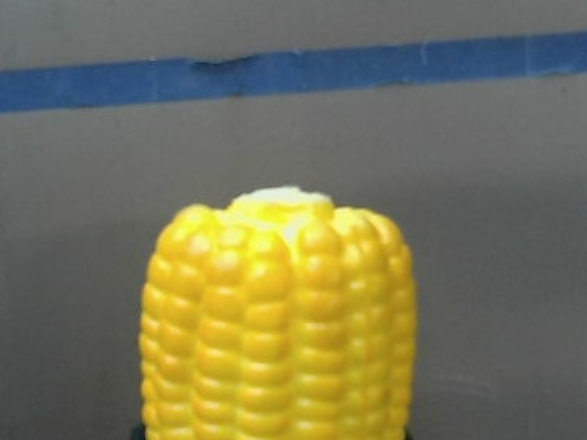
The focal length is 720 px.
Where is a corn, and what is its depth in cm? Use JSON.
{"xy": [277, 320], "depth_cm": 11.5}
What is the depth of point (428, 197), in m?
0.179
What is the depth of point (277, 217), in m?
0.123
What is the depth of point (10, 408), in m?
0.184
